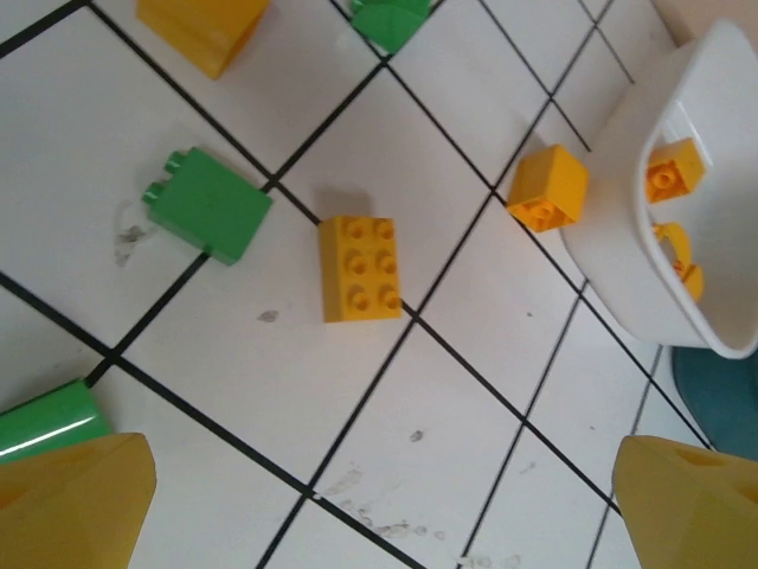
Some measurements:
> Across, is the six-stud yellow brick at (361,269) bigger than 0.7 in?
Yes
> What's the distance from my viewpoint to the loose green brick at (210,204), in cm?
18.5
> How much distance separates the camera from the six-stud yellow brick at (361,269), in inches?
8.3
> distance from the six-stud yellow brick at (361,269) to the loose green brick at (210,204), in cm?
6.9
